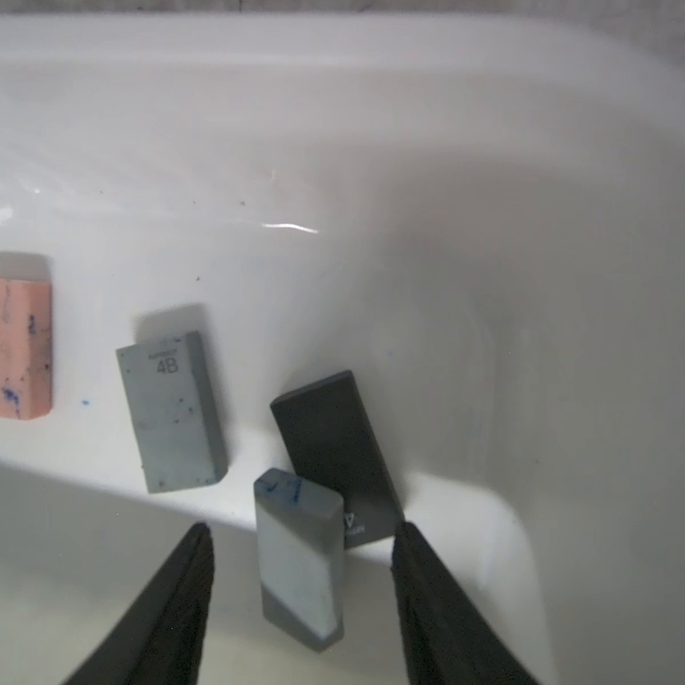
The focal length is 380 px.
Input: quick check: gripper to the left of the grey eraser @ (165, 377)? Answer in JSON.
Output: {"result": false}
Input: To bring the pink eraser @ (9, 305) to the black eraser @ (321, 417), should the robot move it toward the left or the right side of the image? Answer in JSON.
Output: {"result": "right"}
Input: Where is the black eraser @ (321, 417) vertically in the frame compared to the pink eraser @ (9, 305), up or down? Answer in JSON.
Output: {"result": "down"}
